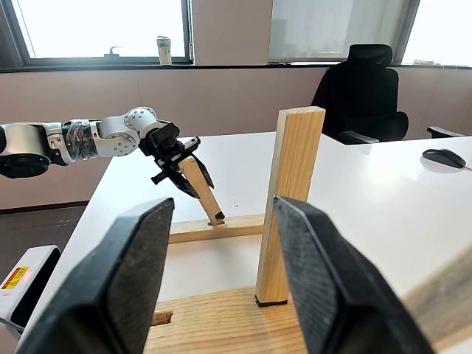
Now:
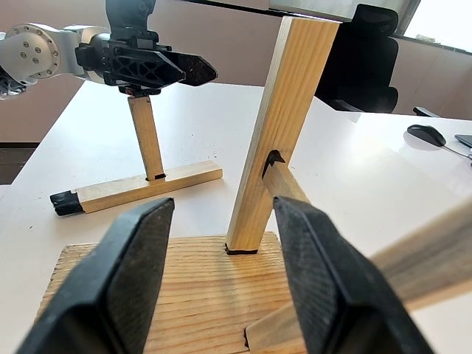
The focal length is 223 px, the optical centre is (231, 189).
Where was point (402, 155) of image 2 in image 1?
[421, 182]
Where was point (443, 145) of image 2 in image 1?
[463, 166]
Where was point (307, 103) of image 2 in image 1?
[311, 169]
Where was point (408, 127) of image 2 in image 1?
[423, 153]
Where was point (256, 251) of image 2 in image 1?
[286, 301]
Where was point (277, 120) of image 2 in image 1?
[287, 185]
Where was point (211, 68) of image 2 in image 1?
moved
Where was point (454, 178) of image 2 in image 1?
out of view
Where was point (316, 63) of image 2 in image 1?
[311, 139]
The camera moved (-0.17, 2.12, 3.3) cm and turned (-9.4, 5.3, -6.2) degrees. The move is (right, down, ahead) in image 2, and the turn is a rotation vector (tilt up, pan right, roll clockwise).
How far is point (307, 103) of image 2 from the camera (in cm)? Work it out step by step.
In image 1: (311, 169)
Lens distortion: small
Corrected for the turn = (311, 169) rotated by (9.4, -5.3, 6.2) degrees = (294, 140)
Parallax in y = 140 − 103 = 37 px
Pixels from centre = 140 − 189 = -49 px
Depth = (focal length × move down − pixels from centre × move ahead) / parallax = (223 × 2.12 − (-49) × 3.3) / 37 = (472.76 − (-161.7)) / 37 = 634.46 / 37 = 17.1 cm
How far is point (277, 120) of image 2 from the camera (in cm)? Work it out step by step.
In image 1: (287, 185)
Lens distortion: small
Corrected for the turn = (287, 185) rotated by (9.4, -5.3, 6.2) degrees = (268, 153)
Parallax in y = 153 − 120 = 33 px
Pixels from centre = 153 − 189 = -36 px
Depth = (focal length × move down − pixels from centre × move ahead) / parallax = (223 × 2.12 − (-36) × 3.3) / 33 = (472.76 − (-118.8)) / 33 = 591.56 / 33 = 17.9 cm
